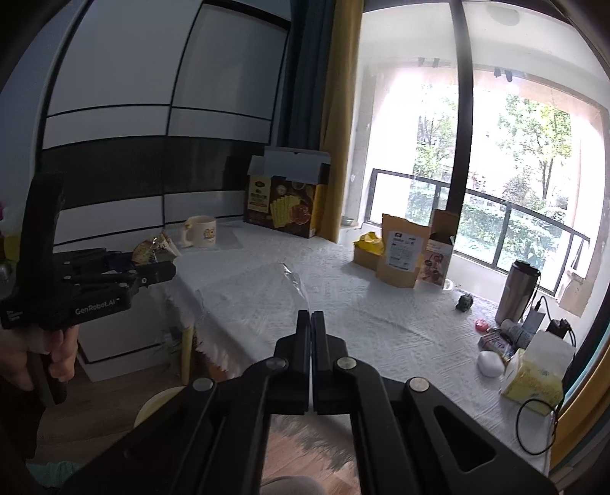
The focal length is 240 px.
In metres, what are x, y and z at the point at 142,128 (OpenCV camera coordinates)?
(-0.630, -0.478, 0.624)

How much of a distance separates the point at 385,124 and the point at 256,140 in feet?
5.63

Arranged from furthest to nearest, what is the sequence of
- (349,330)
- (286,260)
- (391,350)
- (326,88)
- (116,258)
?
(326,88)
(286,260)
(349,330)
(391,350)
(116,258)

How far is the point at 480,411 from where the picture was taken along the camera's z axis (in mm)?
213

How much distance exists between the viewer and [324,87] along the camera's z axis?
0.81 meters

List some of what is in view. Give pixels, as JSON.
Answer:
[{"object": "clear plastic film", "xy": [275, 284]}, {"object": "tissue pack", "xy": [532, 385]}]

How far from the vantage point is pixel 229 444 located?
4.1 cm

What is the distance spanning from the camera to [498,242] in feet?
5.27

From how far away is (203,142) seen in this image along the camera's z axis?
847 millimetres

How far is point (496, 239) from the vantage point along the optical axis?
1.62 meters

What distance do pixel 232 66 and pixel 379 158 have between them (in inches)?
73.24

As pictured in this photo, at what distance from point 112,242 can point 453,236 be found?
1207 millimetres

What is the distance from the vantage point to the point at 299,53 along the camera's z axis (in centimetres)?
84.9

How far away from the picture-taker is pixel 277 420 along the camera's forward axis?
28.7cm

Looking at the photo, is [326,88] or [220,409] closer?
[220,409]

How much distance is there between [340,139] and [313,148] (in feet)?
0.46

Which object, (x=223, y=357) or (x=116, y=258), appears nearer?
(x=116, y=258)

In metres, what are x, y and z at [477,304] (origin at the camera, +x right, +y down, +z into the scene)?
(0.475, 0.141, 0.525)
